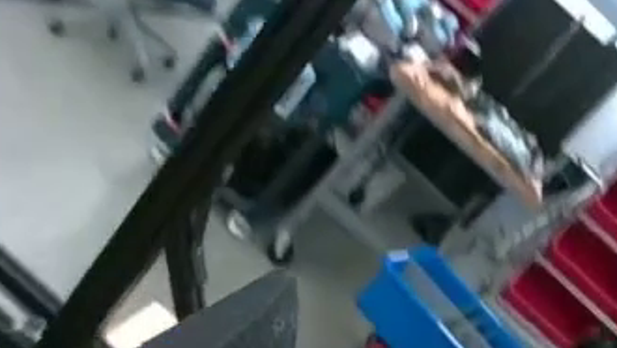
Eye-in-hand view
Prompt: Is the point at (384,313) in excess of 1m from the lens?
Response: Yes

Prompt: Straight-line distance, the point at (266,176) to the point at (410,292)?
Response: 0.87m

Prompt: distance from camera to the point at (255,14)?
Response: 2.35m

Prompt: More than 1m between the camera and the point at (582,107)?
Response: Yes

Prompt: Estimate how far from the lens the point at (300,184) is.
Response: 2.60m

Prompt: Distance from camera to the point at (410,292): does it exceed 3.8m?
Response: No

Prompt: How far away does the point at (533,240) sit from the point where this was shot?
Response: 3.00m

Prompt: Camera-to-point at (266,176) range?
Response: 2.56m

